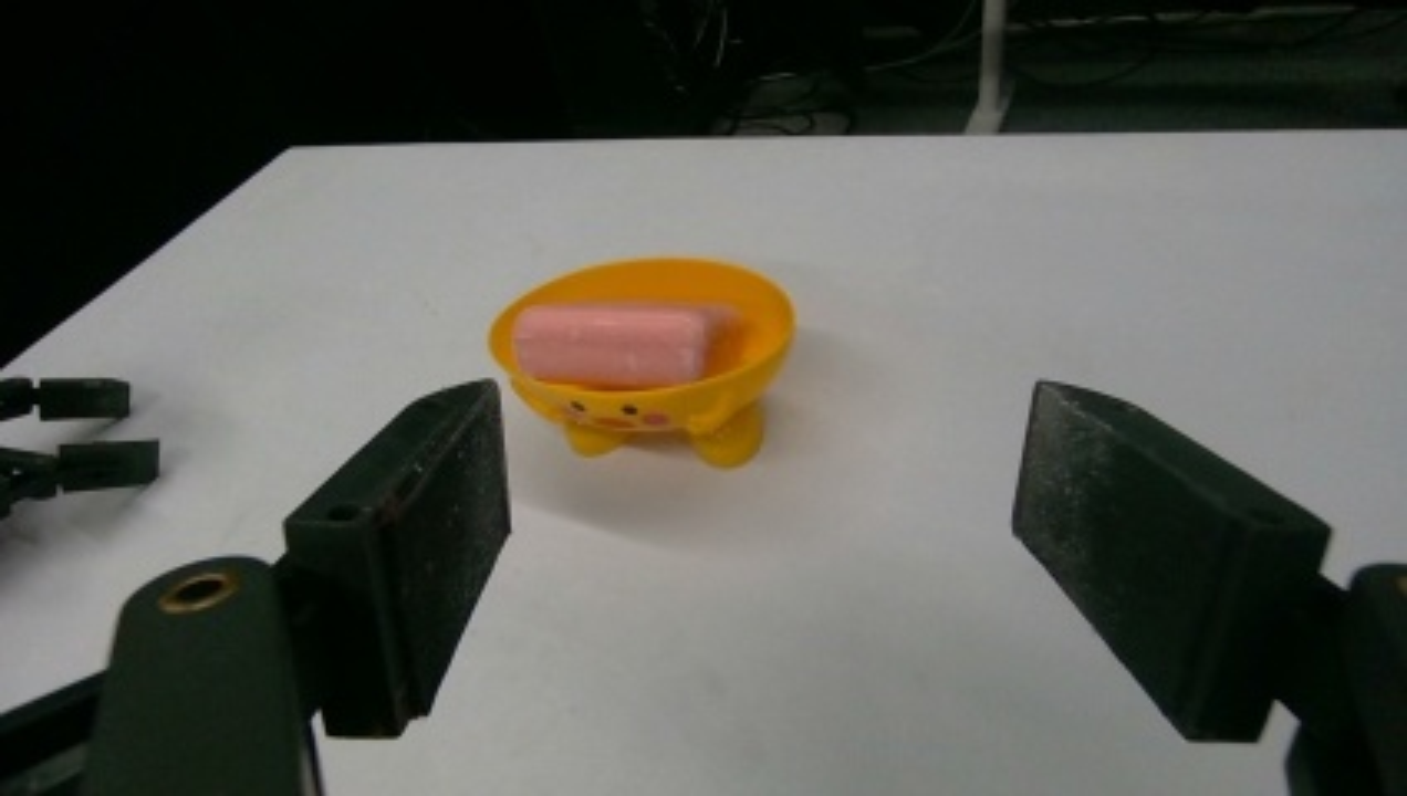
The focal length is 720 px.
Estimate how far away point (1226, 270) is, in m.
0.295
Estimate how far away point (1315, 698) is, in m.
0.065
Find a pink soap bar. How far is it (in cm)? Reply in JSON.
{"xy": [618, 346], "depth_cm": 25.0}
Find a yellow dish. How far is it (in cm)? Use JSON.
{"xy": [705, 409], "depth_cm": 25.5}
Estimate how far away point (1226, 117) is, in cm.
142.8
